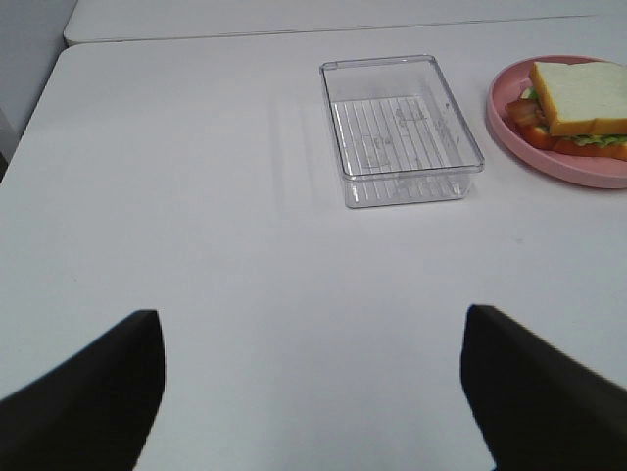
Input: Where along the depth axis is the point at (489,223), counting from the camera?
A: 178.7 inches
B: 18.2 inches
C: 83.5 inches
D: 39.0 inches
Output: B
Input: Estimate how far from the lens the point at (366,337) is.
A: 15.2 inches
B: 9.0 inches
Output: A
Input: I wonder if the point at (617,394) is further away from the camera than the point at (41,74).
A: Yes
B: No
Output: B
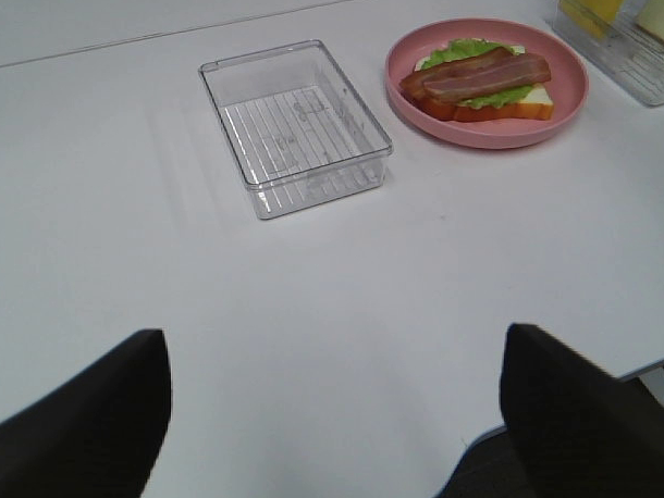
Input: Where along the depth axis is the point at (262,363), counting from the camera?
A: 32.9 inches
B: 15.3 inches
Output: B
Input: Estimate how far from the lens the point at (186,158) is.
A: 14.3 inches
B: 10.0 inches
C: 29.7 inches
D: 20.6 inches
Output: D
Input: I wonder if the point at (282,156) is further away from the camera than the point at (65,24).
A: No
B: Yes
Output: A
